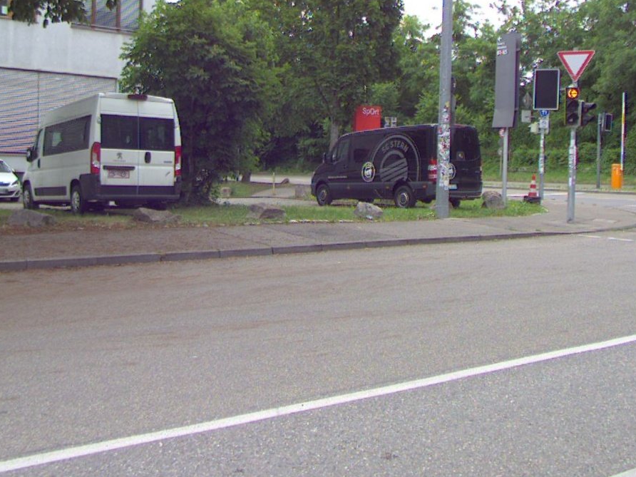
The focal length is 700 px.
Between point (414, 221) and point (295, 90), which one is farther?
point (295, 90)

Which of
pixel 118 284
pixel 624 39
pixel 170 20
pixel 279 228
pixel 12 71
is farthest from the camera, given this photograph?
pixel 624 39

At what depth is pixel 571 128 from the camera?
49401 millimetres

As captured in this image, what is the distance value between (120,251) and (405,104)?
189ft

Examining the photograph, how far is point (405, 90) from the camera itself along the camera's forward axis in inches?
2544

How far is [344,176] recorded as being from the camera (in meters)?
21.8

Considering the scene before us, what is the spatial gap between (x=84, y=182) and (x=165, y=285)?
619 centimetres

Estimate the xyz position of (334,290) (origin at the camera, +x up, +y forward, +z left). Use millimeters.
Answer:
(-564, 8227, -169)

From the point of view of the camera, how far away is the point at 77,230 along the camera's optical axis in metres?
11.4

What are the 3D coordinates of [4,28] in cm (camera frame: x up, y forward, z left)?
(815, 2662, 1271)

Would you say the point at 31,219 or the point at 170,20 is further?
the point at 170,20

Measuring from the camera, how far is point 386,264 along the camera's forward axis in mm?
10119

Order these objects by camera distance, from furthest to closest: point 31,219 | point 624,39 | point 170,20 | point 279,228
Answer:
point 624,39 → point 170,20 → point 279,228 → point 31,219

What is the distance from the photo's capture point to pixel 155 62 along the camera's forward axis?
1726 cm

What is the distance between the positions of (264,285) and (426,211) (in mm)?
9761

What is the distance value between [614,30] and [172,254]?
1452 inches

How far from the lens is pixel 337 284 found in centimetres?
853

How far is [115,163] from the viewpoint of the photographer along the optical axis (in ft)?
45.2

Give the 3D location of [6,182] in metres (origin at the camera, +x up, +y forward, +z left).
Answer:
(1.80, 22.97, 10.73)

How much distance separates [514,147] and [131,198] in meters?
40.2

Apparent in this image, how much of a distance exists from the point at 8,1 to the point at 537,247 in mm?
11477

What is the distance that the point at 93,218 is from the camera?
41.0 ft
